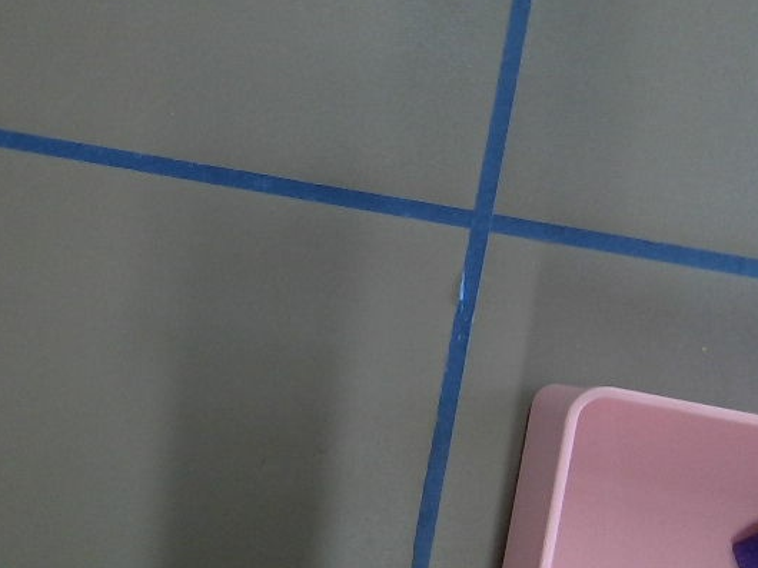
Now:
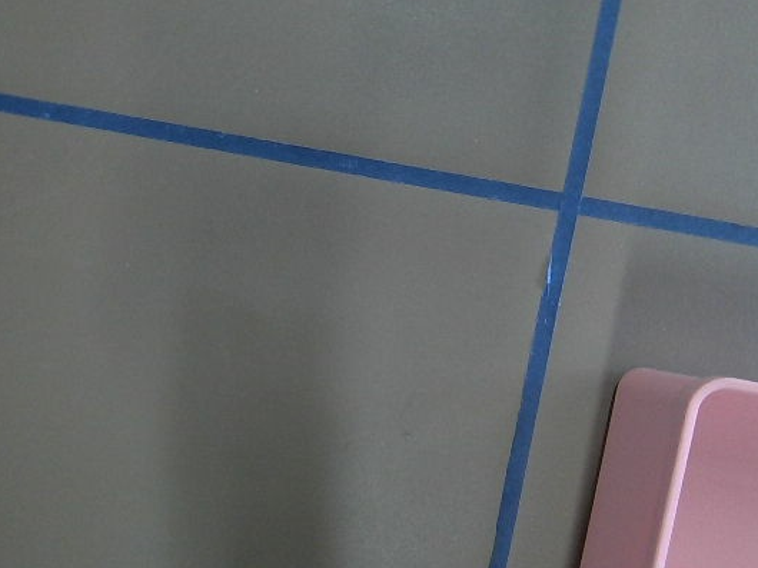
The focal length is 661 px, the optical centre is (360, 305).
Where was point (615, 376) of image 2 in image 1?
[530, 395]
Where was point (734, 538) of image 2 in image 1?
[655, 560]
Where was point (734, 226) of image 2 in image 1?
[645, 243]
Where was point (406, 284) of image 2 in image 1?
[322, 301]
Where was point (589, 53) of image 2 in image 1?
[498, 76]
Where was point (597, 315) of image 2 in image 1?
[511, 332]
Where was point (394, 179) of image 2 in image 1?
[309, 199]
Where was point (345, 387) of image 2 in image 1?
[261, 405]
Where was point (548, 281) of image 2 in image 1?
[461, 297]
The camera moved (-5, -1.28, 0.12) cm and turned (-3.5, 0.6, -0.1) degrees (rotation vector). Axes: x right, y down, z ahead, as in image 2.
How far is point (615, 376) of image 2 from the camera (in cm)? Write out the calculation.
Match in image 1: (530, 395)
Lens distortion: small
Corrected for the turn = (530, 395) rotated by (3.5, -0.6, 0.1) degrees = (521, 354)
Parallax in x = 521 − 615 = -94 px
Pixels from centre = 521 − 360 = 161 px
Depth = (focal length × move right − pixels from centre × move ahead) / parallax = (661 × (-5) − 161 × 0.12) / (-94) = (-3305 − 19.32) / (-94) = -3324.32 / (-94) = 35.4 cm
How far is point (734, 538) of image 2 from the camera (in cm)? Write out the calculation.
Match in image 1: (655, 560)
Lens distortion: small
Corrected for the turn = (655, 560) rotated by (3.5, -0.6, 0.1) degrees = (640, 514)
Parallax in x = 640 − 734 = -94 px
Pixels from centre = 640 − 360 = 280 px
Depth = (focal length × move right − pixels from centre × move ahead) / parallax = (661 × (-5) − 280 × 0.12) / (-94) = (-3305 − 33.6) / (-94) = -3338.6 / (-94) = 35.5 cm
